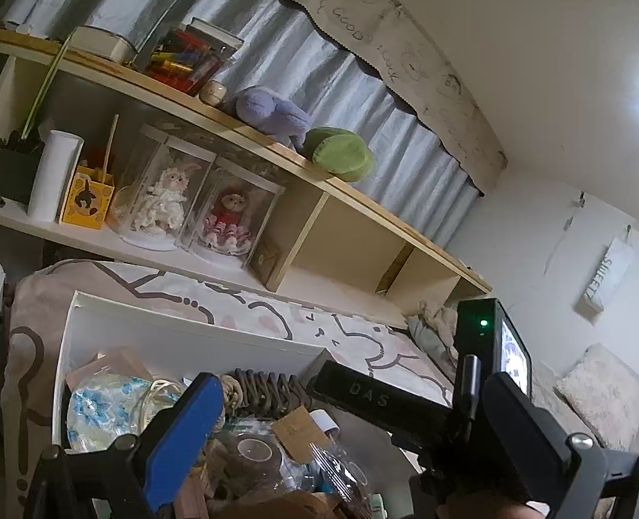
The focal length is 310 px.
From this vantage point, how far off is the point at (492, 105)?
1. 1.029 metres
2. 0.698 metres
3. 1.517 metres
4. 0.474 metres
1
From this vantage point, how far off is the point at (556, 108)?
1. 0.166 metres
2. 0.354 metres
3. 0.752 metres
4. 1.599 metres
3
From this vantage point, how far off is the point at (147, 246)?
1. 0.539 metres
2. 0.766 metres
1
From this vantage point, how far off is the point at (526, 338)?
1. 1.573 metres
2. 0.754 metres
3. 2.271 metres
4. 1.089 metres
4
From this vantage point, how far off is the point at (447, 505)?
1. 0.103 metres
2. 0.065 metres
1
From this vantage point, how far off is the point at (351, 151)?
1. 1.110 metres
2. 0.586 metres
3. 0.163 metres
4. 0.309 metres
2
